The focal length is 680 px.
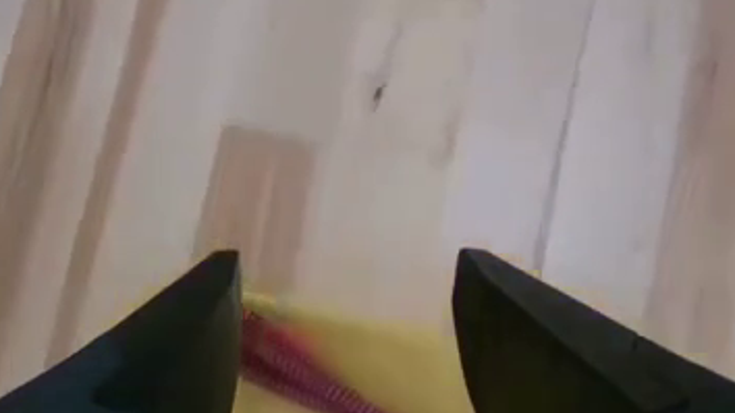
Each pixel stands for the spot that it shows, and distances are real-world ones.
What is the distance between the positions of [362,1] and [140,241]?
0.12 meters

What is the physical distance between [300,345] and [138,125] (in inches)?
3.98

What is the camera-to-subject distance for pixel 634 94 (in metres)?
0.27

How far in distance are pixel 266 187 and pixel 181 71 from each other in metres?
0.05

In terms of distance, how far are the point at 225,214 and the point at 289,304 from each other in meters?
0.04

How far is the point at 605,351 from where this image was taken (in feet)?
0.24

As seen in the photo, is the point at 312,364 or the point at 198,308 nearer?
the point at 198,308

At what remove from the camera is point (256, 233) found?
0.811 ft

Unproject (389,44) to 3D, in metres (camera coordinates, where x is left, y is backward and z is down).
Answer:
(-0.008, -0.258, -0.062)

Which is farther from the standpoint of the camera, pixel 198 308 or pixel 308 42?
pixel 308 42

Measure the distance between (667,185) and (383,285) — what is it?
11.7cm

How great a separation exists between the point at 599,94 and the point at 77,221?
0.20 m

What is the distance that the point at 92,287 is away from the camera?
0.777ft

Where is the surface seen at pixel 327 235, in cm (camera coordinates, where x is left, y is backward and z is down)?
(1.6, -25.1, 1.1)

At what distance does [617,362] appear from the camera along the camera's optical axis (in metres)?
0.07

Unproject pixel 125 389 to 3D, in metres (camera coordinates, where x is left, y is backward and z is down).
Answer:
(0.023, -0.061, 0.017)

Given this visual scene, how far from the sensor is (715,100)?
10.99 inches

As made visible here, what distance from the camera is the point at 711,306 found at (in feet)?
0.90

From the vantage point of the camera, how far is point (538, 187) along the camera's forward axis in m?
0.27

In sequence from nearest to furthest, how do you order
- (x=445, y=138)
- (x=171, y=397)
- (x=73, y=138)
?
(x=171, y=397)
(x=73, y=138)
(x=445, y=138)

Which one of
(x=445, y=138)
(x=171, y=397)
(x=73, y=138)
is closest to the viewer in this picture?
(x=171, y=397)

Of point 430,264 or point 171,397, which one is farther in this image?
point 430,264

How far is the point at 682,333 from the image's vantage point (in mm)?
273
